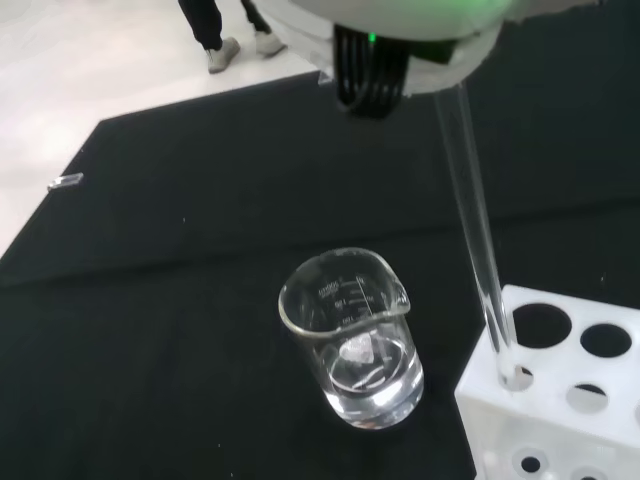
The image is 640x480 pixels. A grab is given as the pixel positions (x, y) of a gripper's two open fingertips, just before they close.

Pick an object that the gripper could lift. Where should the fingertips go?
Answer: [[278, 352], [419, 293]]

